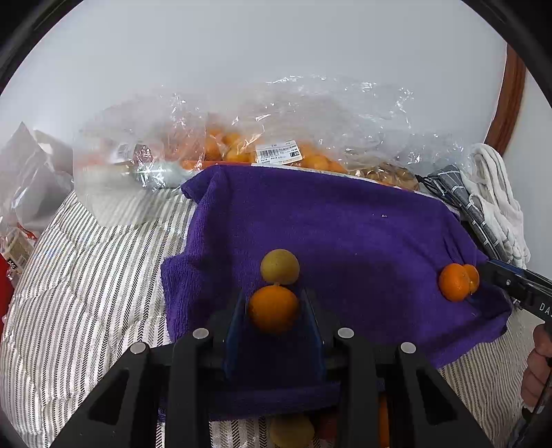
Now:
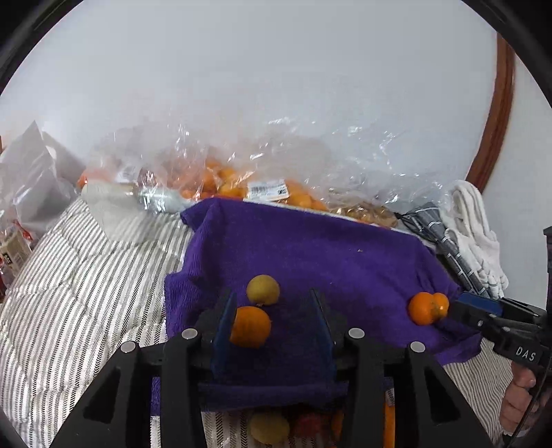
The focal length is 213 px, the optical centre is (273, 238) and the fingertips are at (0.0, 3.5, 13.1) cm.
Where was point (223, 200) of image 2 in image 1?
[228, 166]
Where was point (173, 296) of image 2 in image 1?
[172, 284]
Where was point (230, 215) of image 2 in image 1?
[237, 182]
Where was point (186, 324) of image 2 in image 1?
[190, 317]
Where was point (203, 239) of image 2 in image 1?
[205, 214]
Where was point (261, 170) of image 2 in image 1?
[269, 132]
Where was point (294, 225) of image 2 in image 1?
[310, 190]
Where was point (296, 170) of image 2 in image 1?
[307, 130]
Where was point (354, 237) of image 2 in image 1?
[376, 201]
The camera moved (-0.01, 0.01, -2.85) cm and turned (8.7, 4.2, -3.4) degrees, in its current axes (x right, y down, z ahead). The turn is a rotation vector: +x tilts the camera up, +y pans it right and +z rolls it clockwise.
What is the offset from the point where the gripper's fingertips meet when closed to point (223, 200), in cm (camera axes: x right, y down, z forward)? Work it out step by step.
Same point in image 1: (228, 166)
Lens distortion: small
With the camera's turn undone = (228, 166) rotated by (-8.7, -4.2, 3.4) degrees = (217, 197)
Parallax in x = 217 − 223 = -6 px, too small to triangulate
Depth by eye ≈ 23.9 cm
Right of the camera ≈ -5.8 cm
Down from the camera ≈ -4.5 cm
Offset = (right, down, depth) − fingertips = (-5.8, -4.5, 23.9) − (0.0, 3.5, 13.1) = (-5.8, -8.0, 10.8) cm
Is that point where the fingertips would close? no
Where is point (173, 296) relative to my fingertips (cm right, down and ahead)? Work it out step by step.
Same point in image 1: (172, 284)
Lens distortion: noticeable, but triangulation still works here
With the camera's turn undone = (172, 284) rotated by (-8.7, -4.2, 3.4) degrees = (143, 315)
Parallax in x = 143 − 173 = -30 px
Pixels from centre = 143 − 273 = -130 px
Depth = (focal length × move right − pixels from centre × move ahead) / parallax = (213 × (-0.01) − (-130) × (-2.85)) / (-30) = (-2.13 − 370.5) / (-30) = -372.63 / (-30) = 12.4 cm
Right of the camera ≈ -6.5 cm
Down from the camera ≈ 3.7 cm
Offset = (right, down, depth) − fingertips = (-6.5, 3.7, 12.4) − (0.0, 3.5, 13.1) = (-6.5, 0.2, -0.7) cm
Is that point where the fingertips would close? no
